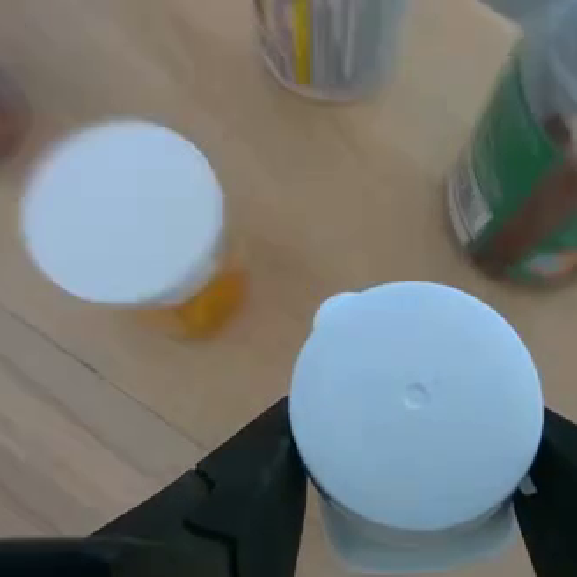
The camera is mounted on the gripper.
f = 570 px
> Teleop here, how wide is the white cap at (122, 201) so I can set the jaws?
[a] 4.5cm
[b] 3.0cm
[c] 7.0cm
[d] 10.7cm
a
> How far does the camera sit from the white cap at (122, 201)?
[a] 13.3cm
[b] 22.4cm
a
